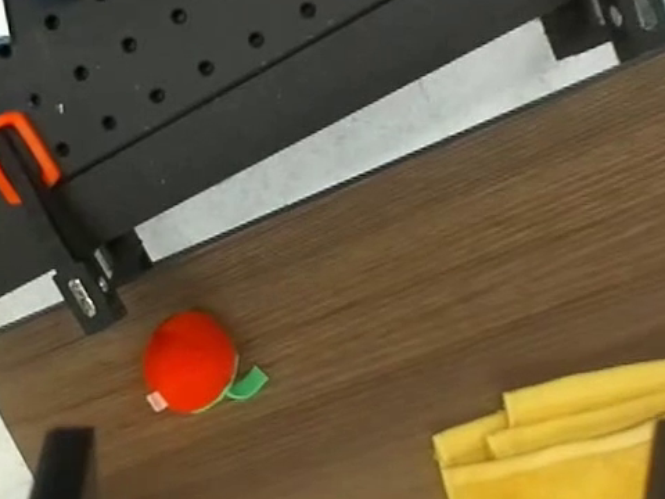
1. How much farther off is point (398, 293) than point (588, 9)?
7.6 cm
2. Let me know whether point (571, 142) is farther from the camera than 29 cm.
yes
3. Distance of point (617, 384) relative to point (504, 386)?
6.0 cm
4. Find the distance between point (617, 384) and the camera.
58.9 cm
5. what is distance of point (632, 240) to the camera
57.7 cm
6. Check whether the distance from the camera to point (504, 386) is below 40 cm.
no
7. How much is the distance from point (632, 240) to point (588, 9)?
14.0 cm
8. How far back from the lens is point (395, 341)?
58.0 cm
